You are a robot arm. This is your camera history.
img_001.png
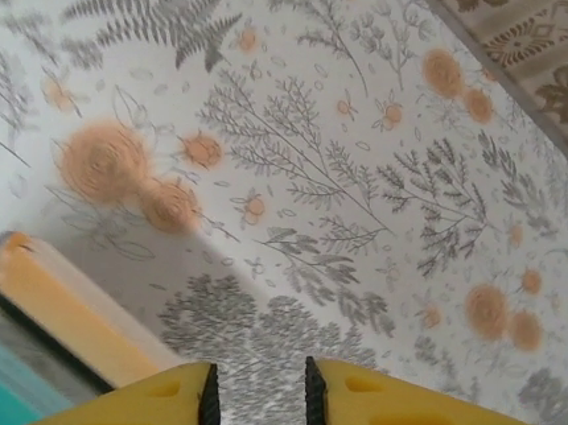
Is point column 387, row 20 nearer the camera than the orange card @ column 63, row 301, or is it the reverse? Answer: orange card @ column 63, row 301
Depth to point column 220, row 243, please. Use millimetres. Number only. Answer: 293
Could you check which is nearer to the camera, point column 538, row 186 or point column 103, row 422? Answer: point column 103, row 422
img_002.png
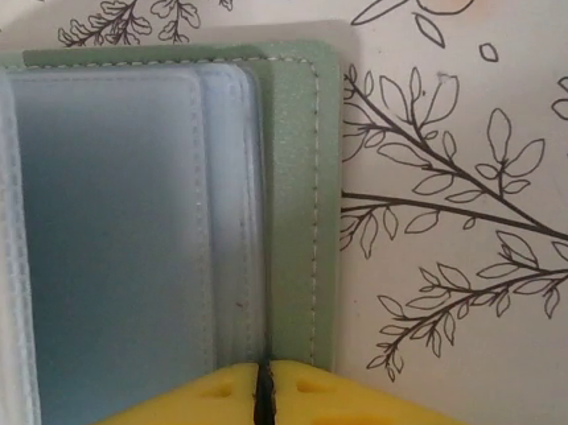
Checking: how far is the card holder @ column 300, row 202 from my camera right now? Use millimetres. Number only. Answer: 87
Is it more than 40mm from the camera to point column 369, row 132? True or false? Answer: true
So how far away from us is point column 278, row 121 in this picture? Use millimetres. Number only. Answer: 84
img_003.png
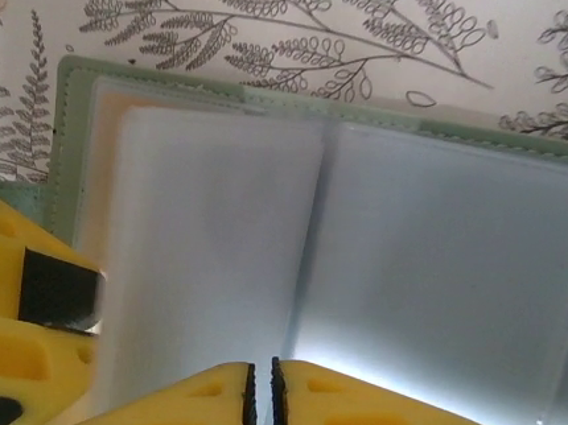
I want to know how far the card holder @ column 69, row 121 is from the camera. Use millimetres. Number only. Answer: 151
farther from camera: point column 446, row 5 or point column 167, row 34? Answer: point column 167, row 34
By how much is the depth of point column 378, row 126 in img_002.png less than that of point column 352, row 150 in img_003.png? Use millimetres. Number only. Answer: 40
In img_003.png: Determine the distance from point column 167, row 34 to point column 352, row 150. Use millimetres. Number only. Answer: 59
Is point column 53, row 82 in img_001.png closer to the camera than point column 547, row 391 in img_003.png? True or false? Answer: false
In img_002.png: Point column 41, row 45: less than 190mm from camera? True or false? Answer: true
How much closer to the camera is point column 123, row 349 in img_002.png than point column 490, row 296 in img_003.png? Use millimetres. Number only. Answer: 21
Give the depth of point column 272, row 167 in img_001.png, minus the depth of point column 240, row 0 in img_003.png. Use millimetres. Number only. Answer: 190
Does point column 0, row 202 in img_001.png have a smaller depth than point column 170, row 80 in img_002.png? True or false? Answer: false
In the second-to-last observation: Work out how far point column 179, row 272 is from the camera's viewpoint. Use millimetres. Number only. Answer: 89
